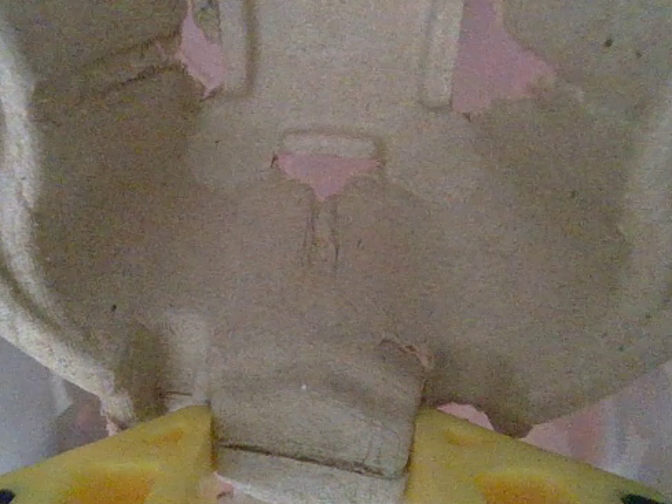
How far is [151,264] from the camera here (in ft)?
0.306

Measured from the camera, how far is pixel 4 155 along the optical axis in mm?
66

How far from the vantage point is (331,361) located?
8.4 centimetres

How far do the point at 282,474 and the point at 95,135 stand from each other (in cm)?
5.9

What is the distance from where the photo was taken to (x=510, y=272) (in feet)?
0.305

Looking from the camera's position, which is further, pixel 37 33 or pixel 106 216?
pixel 106 216

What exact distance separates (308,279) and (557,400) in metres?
0.045

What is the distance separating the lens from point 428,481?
0.245 feet

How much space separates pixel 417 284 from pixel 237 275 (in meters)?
0.032

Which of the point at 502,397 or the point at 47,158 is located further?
the point at 502,397

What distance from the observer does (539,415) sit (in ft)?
0.288

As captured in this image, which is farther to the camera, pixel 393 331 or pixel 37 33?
pixel 393 331

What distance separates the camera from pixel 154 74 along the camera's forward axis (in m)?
0.089

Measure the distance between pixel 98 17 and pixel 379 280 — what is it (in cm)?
6.2

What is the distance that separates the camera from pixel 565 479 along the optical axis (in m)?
0.070

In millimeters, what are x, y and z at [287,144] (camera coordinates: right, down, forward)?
(-10, -22, 108)

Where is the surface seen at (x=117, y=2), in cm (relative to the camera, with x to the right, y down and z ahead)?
(-3.2, -3.6, 7.5)
